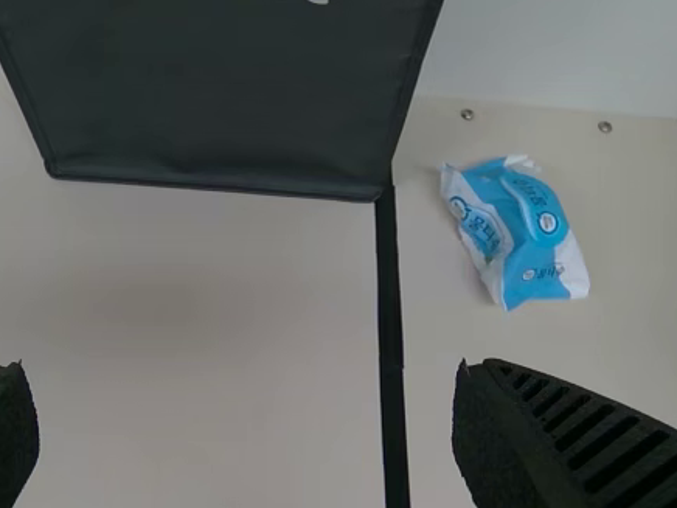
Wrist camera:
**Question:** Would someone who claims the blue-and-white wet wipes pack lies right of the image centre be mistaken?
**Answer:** no

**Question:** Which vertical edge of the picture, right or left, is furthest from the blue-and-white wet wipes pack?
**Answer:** left

